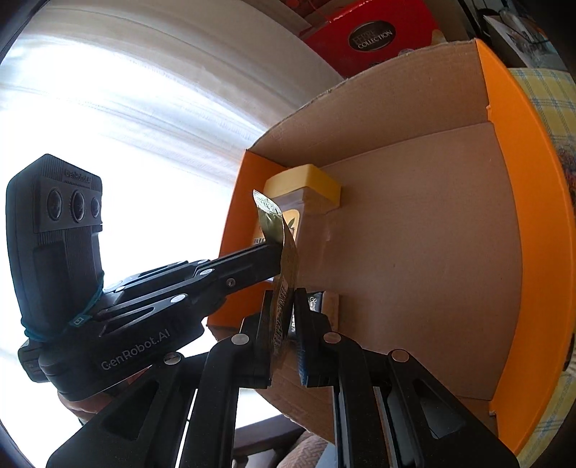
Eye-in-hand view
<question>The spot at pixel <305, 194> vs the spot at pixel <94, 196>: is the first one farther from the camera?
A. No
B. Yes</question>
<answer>B</answer>
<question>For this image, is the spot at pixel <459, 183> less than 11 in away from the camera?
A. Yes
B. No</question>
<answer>A</answer>
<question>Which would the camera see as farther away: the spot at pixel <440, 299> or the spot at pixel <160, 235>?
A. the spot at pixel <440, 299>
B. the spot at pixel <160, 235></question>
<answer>B</answer>
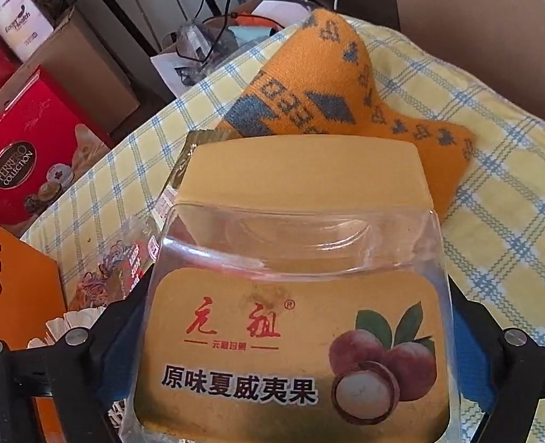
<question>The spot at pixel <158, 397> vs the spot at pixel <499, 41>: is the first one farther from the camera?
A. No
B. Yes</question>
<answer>A</answer>
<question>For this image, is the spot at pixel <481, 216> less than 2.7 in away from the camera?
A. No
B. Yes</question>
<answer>A</answer>
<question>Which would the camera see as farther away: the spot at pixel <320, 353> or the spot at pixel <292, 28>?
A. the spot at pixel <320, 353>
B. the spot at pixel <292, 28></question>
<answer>B</answer>
